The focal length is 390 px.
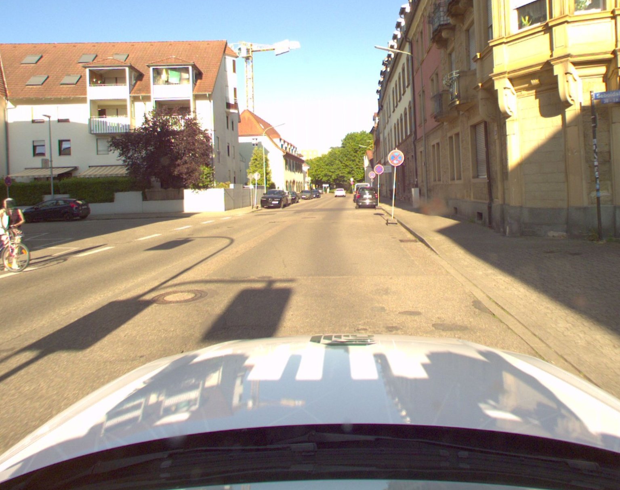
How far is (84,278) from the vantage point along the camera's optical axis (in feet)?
30.6

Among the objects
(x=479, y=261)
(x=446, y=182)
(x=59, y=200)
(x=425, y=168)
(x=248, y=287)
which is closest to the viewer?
(x=248, y=287)

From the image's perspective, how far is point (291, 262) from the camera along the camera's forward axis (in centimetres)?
919

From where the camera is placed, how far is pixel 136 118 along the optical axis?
32.0m

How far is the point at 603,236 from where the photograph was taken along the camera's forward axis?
27.8ft

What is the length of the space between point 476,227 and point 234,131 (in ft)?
114

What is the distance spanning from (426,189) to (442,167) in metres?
3.15

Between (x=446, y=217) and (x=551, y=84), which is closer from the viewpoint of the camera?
(x=551, y=84)

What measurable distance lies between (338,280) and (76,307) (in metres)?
4.31

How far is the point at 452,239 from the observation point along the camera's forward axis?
1031 cm

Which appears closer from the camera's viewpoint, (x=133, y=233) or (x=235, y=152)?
(x=133, y=233)

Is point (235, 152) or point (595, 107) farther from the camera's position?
point (235, 152)

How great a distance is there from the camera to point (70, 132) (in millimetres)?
32262

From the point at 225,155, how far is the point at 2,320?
32.0 m

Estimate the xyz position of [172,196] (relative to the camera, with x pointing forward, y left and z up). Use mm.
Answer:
(29555, 10099, 3604)

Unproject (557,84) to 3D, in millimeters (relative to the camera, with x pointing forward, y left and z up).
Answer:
(7981, -5548, 3509)

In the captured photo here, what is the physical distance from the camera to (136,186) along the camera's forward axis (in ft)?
97.0

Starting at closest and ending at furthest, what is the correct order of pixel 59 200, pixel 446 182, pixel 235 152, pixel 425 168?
1. pixel 446 182
2. pixel 425 168
3. pixel 59 200
4. pixel 235 152

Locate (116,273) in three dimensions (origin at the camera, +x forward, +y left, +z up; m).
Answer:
(9.55, 4.42, -0.58)

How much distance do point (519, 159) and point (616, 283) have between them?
188 inches

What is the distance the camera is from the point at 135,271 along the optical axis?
9.37 m

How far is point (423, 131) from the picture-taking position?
20044 millimetres

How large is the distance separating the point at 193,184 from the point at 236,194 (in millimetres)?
4037
